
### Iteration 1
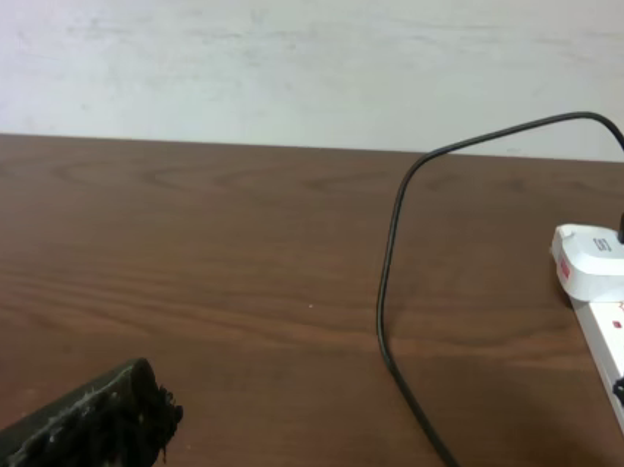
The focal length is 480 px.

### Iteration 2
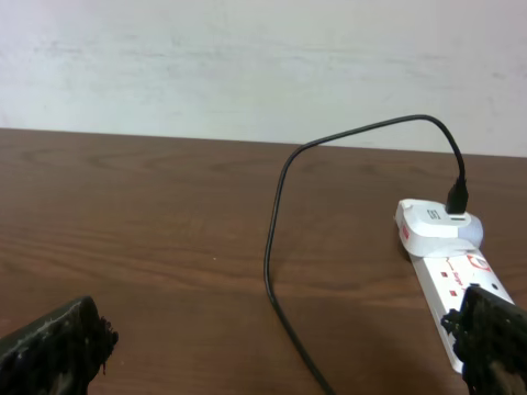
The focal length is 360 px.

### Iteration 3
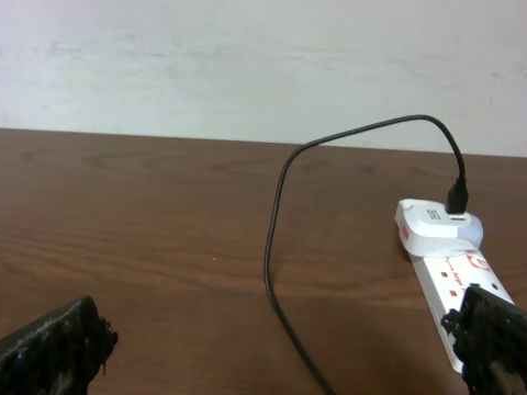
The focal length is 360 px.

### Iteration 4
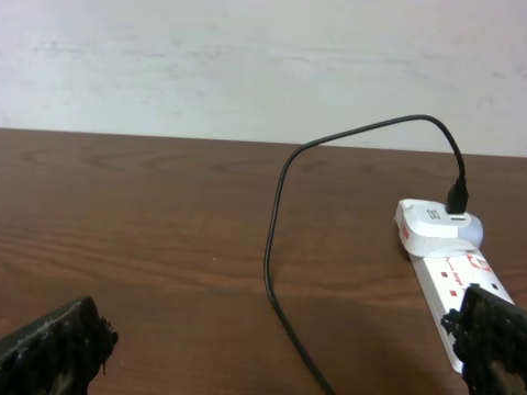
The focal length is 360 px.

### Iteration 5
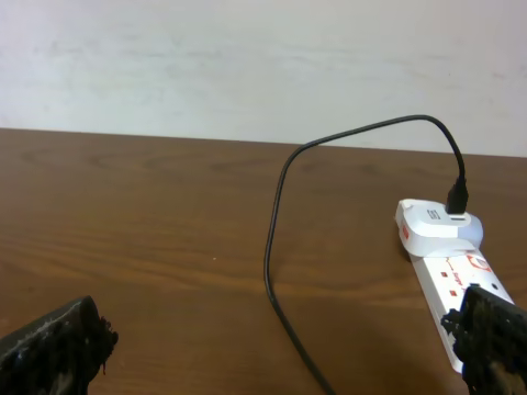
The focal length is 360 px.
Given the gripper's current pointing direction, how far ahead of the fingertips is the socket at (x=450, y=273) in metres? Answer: 0.185
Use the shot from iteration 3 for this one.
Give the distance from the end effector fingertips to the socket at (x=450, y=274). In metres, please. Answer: 0.269
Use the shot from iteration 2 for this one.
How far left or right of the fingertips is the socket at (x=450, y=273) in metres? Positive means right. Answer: 0.157
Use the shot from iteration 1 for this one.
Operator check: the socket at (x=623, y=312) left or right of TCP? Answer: right
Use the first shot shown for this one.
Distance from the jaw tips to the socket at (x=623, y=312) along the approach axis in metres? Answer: 0.195
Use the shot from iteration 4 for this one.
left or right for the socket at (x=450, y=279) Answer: right
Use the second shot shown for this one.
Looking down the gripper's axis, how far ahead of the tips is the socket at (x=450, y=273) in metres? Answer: 0.185
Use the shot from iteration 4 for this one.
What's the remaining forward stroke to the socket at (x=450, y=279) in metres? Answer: 0.179
